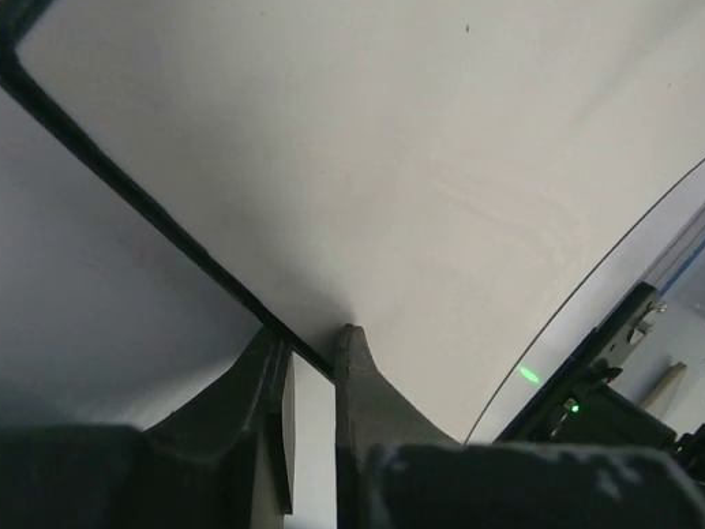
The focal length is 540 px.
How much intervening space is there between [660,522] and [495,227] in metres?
0.166

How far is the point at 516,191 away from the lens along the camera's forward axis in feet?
0.621

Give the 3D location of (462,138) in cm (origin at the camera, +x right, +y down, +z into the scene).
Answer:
(3.2, -3.6, 15.6)

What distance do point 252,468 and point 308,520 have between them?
0.506 feet

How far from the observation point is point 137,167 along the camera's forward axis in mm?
99

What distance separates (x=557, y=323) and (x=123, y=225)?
241 mm

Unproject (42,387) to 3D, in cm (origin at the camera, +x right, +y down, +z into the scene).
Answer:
(-6.2, 2.5, 10.3)

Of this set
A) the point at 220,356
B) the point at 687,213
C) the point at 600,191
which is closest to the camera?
the point at 220,356

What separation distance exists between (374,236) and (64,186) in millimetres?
83

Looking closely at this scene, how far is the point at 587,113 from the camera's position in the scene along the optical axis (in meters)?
0.194

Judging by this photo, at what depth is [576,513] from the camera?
0.032 metres

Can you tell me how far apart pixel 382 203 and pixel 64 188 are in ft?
0.268

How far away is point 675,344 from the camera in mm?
511

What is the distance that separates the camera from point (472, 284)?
0.201 m

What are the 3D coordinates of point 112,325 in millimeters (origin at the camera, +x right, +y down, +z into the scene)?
(-51, 13, 110)

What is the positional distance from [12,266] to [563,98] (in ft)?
0.547

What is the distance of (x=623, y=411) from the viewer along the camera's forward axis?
0.329m

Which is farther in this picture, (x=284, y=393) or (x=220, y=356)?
(x=220, y=356)

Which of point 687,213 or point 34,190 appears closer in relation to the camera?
point 34,190

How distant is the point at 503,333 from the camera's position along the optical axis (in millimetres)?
244

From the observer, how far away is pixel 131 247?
0.106 m

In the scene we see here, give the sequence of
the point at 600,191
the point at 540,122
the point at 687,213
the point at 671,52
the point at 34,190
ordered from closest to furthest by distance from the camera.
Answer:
1. the point at 34,190
2. the point at 540,122
3. the point at 671,52
4. the point at 600,191
5. the point at 687,213
